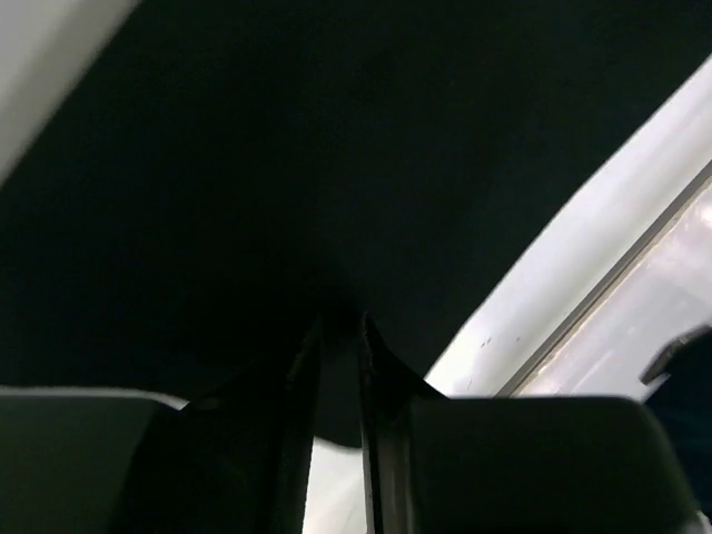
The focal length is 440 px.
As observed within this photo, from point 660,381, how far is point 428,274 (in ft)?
2.45

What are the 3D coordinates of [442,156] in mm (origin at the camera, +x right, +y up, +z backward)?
(31, 41, -157)

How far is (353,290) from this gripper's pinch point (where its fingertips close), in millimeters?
24

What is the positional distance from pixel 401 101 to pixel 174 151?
6.8cm

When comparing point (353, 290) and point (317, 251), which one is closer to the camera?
point (317, 251)

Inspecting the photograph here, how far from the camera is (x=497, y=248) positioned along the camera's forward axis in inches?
8.56

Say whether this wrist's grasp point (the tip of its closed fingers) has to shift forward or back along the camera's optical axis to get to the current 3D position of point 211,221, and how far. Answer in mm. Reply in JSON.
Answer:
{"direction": "back", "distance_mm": 28}

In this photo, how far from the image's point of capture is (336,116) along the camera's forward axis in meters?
0.12

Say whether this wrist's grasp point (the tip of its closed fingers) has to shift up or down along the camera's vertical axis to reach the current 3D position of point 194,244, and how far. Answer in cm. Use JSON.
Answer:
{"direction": "up", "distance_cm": 2.4}

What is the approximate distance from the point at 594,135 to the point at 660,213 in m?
0.16

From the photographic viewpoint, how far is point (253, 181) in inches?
4.77

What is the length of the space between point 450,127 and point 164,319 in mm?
113

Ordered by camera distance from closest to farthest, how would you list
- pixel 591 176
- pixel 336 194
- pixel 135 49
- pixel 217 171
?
pixel 135 49 → pixel 217 171 → pixel 336 194 → pixel 591 176

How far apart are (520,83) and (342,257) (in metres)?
0.09

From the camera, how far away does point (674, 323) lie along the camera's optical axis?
0.56 meters

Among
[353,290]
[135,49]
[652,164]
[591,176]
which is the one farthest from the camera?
[652,164]

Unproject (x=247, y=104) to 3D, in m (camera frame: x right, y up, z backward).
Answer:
(-0.027, 0.042, -0.109)

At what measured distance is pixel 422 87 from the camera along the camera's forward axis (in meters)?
0.14

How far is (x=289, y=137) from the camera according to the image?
4.71 inches

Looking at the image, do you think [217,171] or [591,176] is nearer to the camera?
[217,171]

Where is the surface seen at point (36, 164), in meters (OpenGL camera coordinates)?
(-0.069, 0.023, -0.093)

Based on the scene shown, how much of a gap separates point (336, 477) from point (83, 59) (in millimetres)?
255

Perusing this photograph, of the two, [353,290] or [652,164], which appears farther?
[652,164]

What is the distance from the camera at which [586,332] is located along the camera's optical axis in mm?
368

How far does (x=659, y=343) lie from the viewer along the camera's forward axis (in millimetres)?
573

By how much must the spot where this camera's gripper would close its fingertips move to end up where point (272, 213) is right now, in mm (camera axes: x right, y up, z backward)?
(-19, 34, 19)

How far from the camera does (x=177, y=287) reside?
0.416 feet
